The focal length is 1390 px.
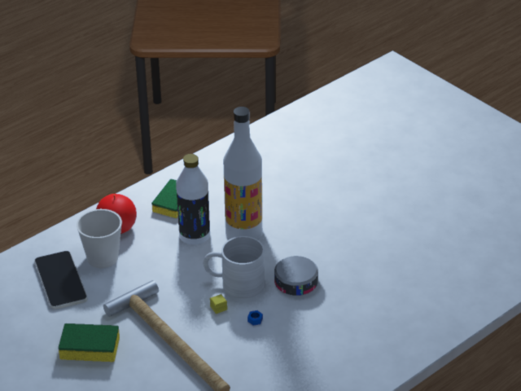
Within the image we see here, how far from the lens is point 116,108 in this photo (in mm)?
4581

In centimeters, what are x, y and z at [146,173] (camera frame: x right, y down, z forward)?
(-35.5, -6.9, 430.2)

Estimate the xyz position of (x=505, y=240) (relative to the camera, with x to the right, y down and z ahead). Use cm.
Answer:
(49.3, 9.1, 279.3)

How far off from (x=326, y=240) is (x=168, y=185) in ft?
1.177

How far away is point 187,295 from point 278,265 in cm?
18.6

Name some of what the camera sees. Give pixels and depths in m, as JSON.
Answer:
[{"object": "cube", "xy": [218, 304], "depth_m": 2.620}, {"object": "can", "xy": [295, 275], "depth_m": 2.664}]

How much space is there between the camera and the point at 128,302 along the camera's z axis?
2633mm

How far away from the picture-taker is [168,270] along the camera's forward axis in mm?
2731

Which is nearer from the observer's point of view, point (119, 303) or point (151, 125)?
point (119, 303)

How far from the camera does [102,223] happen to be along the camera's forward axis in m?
2.754

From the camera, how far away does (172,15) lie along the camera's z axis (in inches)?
163.81

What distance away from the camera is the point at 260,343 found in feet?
8.437

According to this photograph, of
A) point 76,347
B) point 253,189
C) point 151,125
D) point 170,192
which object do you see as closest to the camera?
point 76,347

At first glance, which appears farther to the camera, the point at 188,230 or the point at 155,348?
the point at 188,230

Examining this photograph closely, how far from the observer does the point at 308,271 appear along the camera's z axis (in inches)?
105.24

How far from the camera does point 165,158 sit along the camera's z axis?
14.327ft

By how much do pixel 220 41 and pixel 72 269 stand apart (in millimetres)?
1466

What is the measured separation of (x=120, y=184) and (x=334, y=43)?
1.054 m
